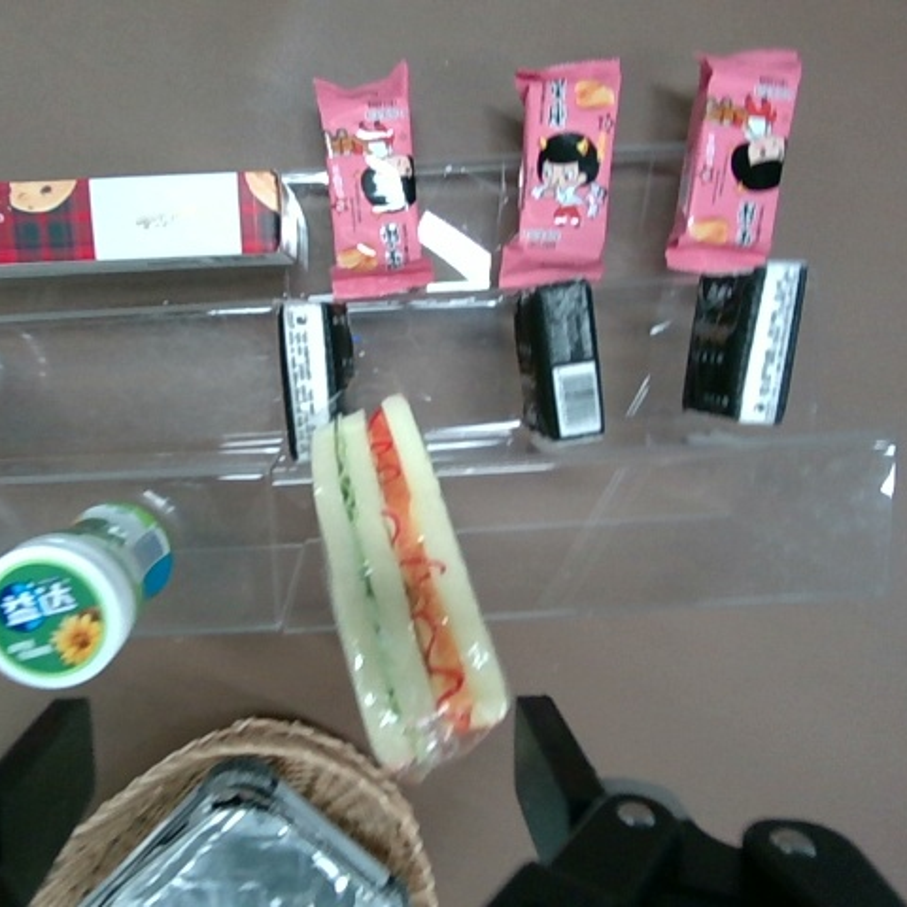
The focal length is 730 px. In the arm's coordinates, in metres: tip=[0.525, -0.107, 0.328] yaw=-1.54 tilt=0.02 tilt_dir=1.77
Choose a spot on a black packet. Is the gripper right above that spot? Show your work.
Black packet: at (749, 312)
Spot straight below the gripper: (341, 544)
Error right in the picture ~ 0.187 m
Error up in the picture ~ 0.091 m
Picture right, in the arm's axes = (cos(yaw), sin(yaw)) = (cos(-1.54), sin(-1.54)) = (0.031, -1.000)
Picture up, in the arm's axes = (-sin(yaw), cos(yaw)) = (1.000, 0.031)
Move = error right * picture right + error up * picture up = 0.187 * (0.031, -1.000) + 0.091 * (1.000, 0.031) = (0.097, -0.184) m
Goal = tip + move = (0.525, -0.107) + (0.097, -0.184) = (0.622, -0.291) m
Length of the move = sqrt(0.097**2 + (-0.184)**2) = 0.208 m
Lined up (within 0.02 m)? 0.208 >= 0.02, so no
